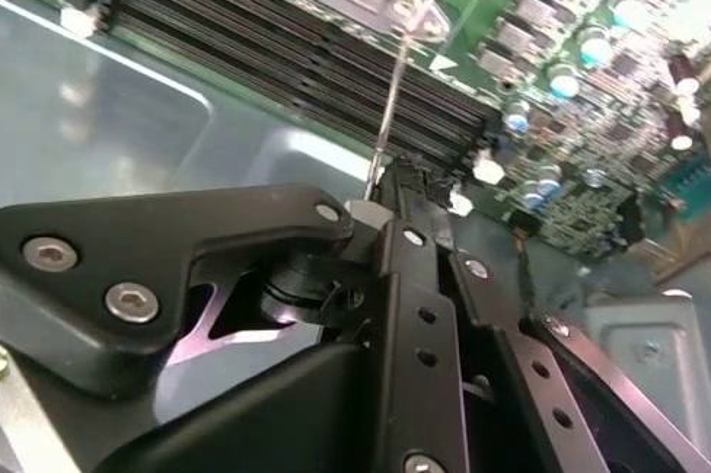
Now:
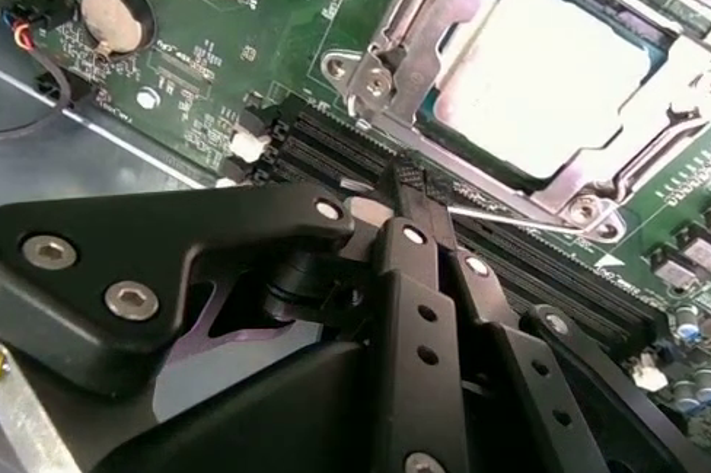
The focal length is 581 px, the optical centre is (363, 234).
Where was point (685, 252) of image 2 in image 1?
[499, 39]
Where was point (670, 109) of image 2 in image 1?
out of view
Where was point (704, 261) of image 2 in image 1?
[518, 47]
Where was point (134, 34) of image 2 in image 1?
out of view
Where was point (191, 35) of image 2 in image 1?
out of view
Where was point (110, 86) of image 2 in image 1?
out of view
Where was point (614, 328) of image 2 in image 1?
[457, 130]
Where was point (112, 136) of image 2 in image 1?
out of view
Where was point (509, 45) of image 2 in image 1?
out of view
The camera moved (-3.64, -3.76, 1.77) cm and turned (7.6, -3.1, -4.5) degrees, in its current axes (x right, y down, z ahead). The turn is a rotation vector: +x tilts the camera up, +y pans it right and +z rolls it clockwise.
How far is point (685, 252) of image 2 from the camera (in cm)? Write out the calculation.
Same point in image 1: (499, 39)
Lens distortion: small
Without the rotation = (499, 39) rotated by (-7.6, 3.1, 4.5) degrees = (539, 131)
Parallax in x = 539 - 685 = -146 px
Pixels from centre = 539 - 363 = 176 px
Depth = (focal length * move right - pixels from centre * move ahead) / parallax = (581 * (-3.64) - 176 * 1.77) / (-146) = (-2114.84 - 311.52) / (-146) = -2426.36 / (-146) = 16.6 cm
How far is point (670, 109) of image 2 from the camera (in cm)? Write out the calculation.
Same point in image 1: out of view, so can't triangulate
Depth by eye: about 14.3 cm
